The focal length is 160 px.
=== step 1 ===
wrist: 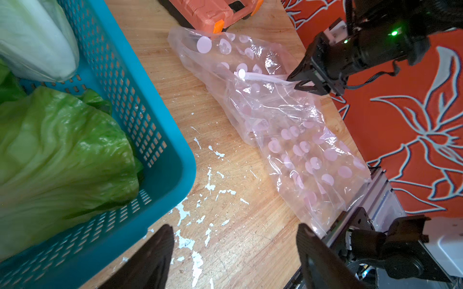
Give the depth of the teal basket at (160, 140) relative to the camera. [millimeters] around 171 mm
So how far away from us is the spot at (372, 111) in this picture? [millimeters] around 522 mm
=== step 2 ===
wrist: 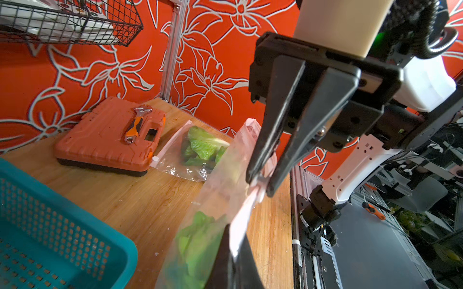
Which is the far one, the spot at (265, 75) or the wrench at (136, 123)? the wrench at (136, 123)
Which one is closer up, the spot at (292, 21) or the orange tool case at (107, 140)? the orange tool case at (107, 140)
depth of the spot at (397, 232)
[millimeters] around 734 mm
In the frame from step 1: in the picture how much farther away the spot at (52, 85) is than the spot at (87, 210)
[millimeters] around 68 mm
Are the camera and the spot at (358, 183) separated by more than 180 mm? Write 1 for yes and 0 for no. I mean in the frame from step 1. 1
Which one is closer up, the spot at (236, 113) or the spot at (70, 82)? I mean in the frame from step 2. the spot at (70, 82)
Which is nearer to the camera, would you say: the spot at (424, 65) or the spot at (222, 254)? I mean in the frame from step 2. the spot at (222, 254)
